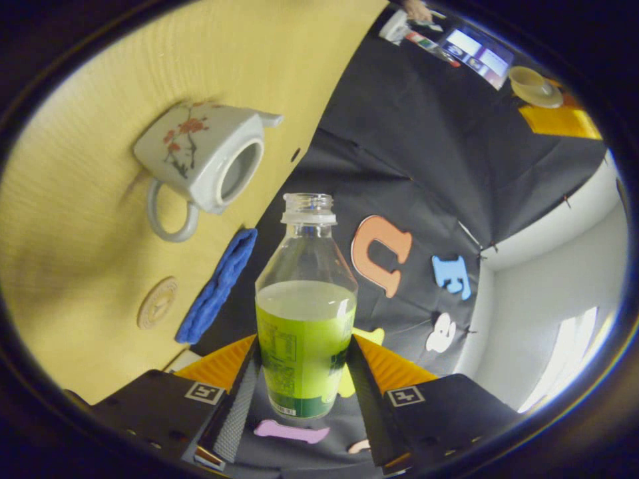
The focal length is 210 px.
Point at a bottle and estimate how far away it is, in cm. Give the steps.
Pixel: (305, 287)
Endpoints: (255, 307), (355, 304)
Apparent size = sqrt((355 - 255)**2 + (307 - 304)**2) = 100 px
True size ~ 5.8 cm
Depth = focal length * true size / apparent size = 210 * 5.8 / 100 = 12.2 cm
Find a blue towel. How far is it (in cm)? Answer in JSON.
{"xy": [208, 303], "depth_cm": 41.1}
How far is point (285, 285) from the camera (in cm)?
11.4
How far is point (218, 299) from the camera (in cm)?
43.8
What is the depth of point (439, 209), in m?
1.118
